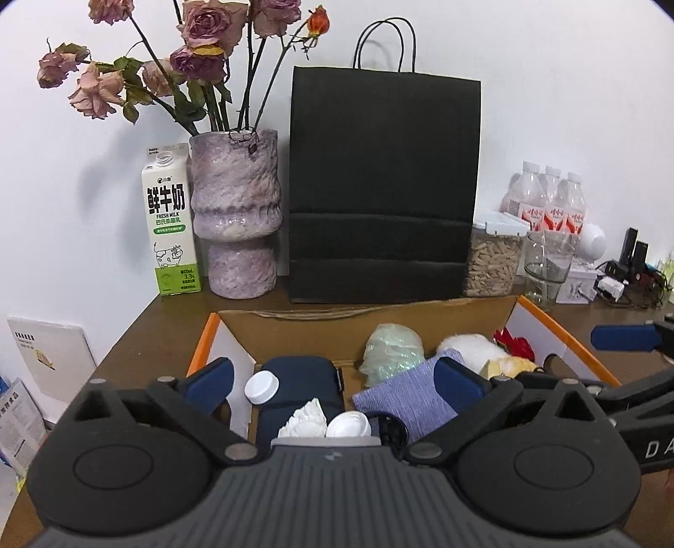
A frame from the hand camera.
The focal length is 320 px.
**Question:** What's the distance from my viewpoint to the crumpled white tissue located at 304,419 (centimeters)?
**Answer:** around 19.3 centimetres

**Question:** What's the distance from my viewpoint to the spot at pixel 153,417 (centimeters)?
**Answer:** around 7.9 centimetres

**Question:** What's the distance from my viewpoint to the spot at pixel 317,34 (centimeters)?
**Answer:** around 22.9 centimetres

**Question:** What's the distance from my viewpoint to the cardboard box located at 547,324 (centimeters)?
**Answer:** around 26.9 centimetres

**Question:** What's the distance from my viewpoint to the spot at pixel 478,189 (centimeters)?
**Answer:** around 50.8 centimetres

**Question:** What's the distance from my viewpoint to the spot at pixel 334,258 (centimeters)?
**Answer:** around 43.2 centimetres

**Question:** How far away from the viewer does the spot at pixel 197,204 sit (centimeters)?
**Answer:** around 39.2 centimetres

